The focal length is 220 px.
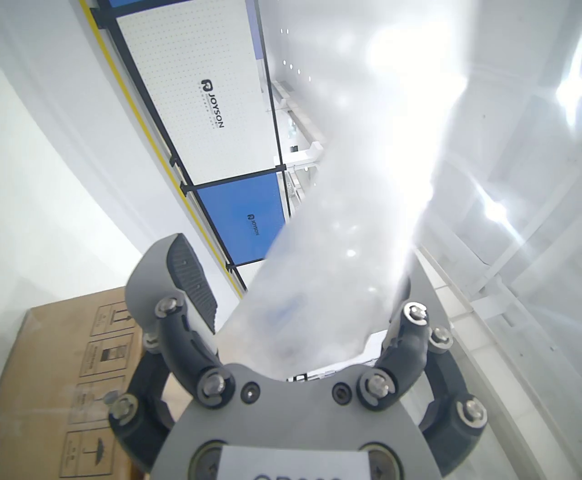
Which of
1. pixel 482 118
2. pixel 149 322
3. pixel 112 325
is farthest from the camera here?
pixel 482 118

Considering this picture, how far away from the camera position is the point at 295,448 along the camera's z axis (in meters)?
0.050

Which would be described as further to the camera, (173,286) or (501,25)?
(501,25)

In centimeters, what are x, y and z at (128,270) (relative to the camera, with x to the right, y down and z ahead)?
(-33.3, 6.0, 41.8)

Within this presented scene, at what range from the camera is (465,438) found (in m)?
0.055

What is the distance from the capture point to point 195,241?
2.348 metres

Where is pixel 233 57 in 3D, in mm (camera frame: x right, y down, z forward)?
(-512, -1488, 1691)

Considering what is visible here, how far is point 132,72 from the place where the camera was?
159.0 centimetres

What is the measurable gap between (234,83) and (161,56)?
1.890 ft

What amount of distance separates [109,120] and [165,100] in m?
0.606

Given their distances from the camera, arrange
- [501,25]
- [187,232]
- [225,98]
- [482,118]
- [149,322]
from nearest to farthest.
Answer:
[149,322], [225,98], [187,232], [501,25], [482,118]

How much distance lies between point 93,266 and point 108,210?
46.59 inches

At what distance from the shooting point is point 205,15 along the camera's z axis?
4.817 ft

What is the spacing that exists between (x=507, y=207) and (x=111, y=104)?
211.23 inches

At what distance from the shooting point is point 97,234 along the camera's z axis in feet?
1.188

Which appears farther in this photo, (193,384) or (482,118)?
(482,118)

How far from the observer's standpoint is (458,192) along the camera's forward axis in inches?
169.25

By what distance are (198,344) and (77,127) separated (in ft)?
5.428

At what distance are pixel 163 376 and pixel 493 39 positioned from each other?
16.200ft

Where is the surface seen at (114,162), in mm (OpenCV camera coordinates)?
(-1176, -499, 1342)

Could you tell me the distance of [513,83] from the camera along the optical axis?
277.7 centimetres

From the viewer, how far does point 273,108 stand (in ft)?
6.722

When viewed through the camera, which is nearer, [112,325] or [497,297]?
[112,325]
